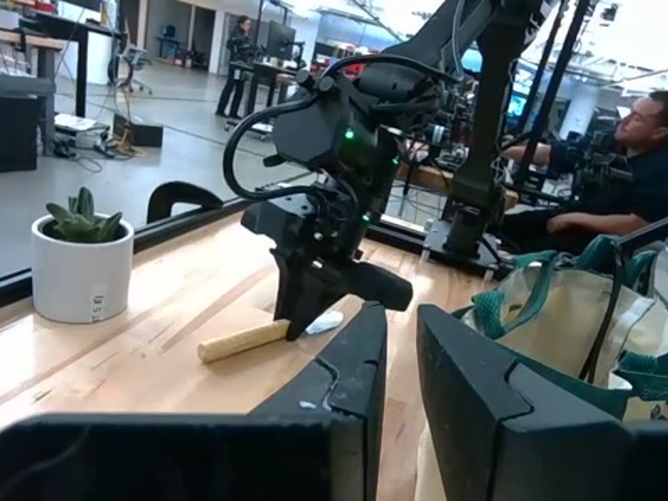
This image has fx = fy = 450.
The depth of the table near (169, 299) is 46.6 cm.
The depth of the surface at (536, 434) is 5.0 cm.
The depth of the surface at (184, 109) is 541.0 cm.
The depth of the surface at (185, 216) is 67.1 cm.
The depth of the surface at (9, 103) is 355.5 cm.
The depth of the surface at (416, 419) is 36.4 cm.
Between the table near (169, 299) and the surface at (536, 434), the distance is 45.8 cm.
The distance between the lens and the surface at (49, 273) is 39.4 cm.
